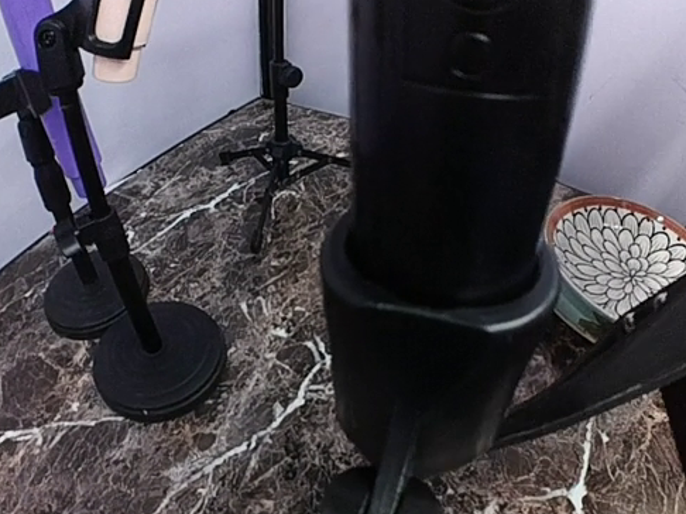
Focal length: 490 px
Q1. How much more distant than the point at (378,180) is the point at (246,276)? (in centimetres) Roughly is fine. Number only.
A1. 39

Q2. What's the range from the camera to the point at (566,284)? (in centimetres) Roughly is fine. Number only.
A2. 39

Q3. Tell me the distance from the camera to the point at (434,271). (in centimetres) Roughly is fine. Number only.
A3. 7

Q4. What's the camera's distance to the point at (211,172)? (in centimetres) Roughly is fine. Number only.
A4. 59

Q5. Estimate the camera's range to the point at (30,124). (in centimetres) Roughly is fine. Number only.
A5. 30

Q6. The point at (211,172) and the point at (246,276): distance? (in centimetres) Roughly is fine. Number only.
A6. 20

Q7. Looking at this photo, what's the depth of the point at (37,223)? (in centimetres) Roughly is fine. Number only.
A7. 51

